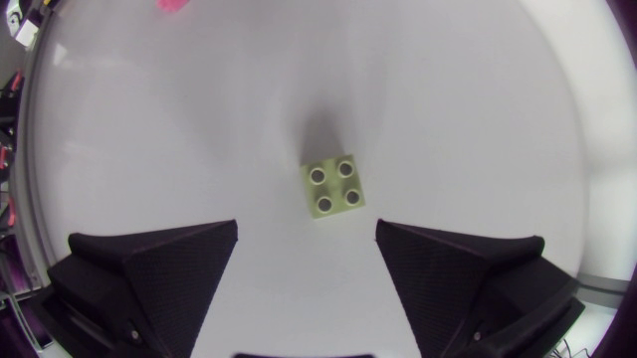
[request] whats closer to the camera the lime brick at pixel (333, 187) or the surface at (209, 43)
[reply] The lime brick at pixel (333, 187).
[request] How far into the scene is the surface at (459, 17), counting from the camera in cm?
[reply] 17.2 centimeters or so.
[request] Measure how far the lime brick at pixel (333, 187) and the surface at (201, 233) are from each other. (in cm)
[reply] About 7.7 centimeters apart.
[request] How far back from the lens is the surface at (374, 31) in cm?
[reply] The depth is 16.0 centimeters.
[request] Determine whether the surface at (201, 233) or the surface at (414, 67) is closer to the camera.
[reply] I'd say the surface at (201, 233).
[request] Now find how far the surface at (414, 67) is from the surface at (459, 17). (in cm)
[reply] Around 12.3 centimeters.
